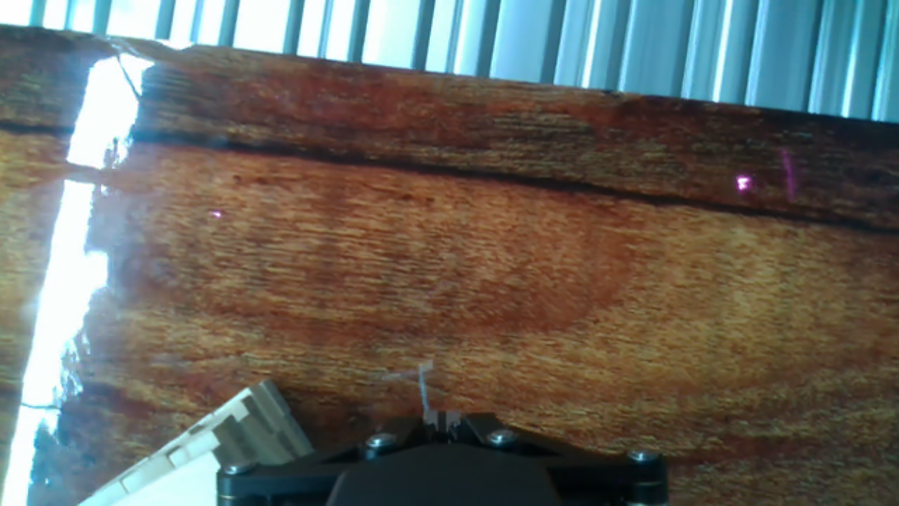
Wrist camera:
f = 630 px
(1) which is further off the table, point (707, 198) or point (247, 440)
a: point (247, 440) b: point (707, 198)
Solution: a
